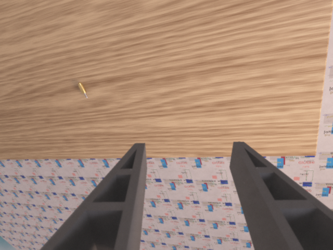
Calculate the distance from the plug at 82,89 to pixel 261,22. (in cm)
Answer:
36.6
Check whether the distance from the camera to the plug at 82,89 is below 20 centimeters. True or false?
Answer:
false
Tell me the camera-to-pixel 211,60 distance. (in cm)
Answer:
39.3
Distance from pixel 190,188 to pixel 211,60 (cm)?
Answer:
167.2
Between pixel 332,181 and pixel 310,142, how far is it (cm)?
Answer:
138.3
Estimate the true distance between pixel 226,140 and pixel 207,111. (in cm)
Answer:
8.1
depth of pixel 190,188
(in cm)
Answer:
193.1
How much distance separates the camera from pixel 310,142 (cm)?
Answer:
43.8
